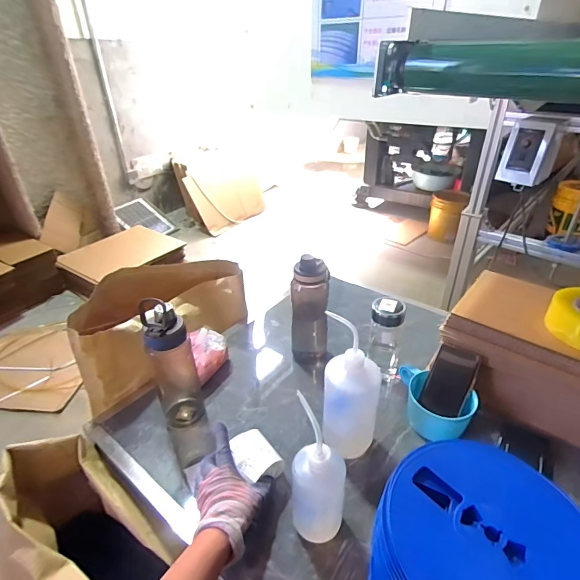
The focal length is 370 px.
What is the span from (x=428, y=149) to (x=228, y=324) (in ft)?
5.857

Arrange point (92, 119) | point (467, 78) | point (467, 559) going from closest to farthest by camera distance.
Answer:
point (467, 559) < point (467, 78) < point (92, 119)

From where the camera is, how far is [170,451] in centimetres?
66.1

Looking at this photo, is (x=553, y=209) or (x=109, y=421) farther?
(x=553, y=209)

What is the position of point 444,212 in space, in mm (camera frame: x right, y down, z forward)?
(924, -465, 2233)

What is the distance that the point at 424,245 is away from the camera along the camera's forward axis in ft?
7.589

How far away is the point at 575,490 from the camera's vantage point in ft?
1.932

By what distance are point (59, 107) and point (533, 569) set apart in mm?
2325

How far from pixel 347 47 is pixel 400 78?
125.0cm

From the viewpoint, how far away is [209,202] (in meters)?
2.336

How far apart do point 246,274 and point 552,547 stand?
6.252 ft

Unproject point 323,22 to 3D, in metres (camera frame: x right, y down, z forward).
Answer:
(0.149, -1.171, 1.633)

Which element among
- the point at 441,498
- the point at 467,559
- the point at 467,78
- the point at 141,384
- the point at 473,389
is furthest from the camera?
the point at 141,384

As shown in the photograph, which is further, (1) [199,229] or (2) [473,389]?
(1) [199,229]

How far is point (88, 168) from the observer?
203.3cm

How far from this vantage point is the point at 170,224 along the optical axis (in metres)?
2.314

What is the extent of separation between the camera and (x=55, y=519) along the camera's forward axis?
0.784m

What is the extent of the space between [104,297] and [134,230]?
1.338 m

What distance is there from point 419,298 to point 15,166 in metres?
1.907

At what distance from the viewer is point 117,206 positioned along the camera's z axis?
2097 millimetres

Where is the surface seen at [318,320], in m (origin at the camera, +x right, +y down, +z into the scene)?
(0.057, 0.061, 0.755)

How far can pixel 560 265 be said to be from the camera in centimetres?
110.5

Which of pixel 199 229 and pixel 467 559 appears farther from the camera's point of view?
pixel 199 229
